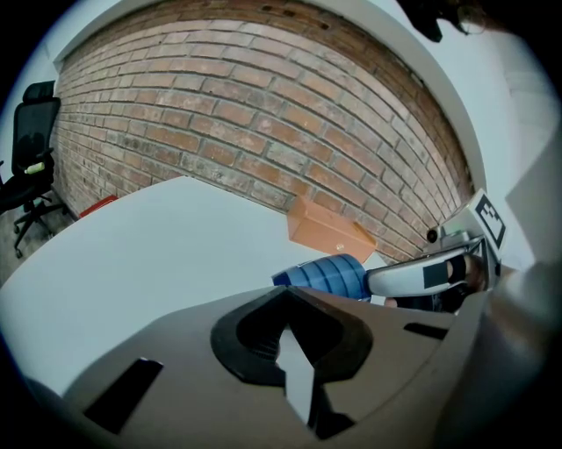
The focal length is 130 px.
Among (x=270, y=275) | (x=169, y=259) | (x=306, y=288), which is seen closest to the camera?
(x=306, y=288)

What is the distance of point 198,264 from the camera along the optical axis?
0.484ft

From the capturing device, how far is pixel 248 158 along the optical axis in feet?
1.102

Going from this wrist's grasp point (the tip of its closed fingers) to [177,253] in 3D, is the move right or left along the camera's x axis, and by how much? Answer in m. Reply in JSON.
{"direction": "left", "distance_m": 0.144}

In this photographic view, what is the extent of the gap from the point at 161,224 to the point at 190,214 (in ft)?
0.196

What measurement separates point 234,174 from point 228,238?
220 millimetres

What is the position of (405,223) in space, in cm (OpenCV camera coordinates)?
(52.6, 0.1, 45.1)

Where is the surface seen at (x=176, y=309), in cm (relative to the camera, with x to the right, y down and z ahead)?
(-10.2, 8.3, 9.3)

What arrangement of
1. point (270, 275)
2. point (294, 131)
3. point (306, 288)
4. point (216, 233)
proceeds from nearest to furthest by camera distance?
point (306, 288) → point (270, 275) → point (216, 233) → point (294, 131)

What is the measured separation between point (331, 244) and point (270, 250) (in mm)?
151

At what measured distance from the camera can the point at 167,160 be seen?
12.35 inches

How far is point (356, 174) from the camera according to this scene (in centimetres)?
36.4

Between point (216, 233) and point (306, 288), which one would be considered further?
point (216, 233)

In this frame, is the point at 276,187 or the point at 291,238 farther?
the point at 276,187

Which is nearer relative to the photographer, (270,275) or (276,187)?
(270,275)

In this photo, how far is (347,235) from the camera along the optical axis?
294 millimetres

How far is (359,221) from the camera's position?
0.437m

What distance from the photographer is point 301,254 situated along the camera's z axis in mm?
269

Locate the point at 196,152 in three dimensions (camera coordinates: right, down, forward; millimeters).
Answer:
(-250, -205, 314)

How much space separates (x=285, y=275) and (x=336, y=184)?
34.0 centimetres

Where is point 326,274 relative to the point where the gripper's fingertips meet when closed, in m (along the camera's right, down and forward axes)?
(0.033, -0.004, 0.008)

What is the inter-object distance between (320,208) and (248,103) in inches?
14.02

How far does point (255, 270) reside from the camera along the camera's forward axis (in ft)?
0.601

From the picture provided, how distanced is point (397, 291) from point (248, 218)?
28.5 centimetres

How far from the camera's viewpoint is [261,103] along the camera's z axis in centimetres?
27.2

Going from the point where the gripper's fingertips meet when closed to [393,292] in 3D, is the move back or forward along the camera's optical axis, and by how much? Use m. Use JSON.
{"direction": "back", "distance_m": 0.023}

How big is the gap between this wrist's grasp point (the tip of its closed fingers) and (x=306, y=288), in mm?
13
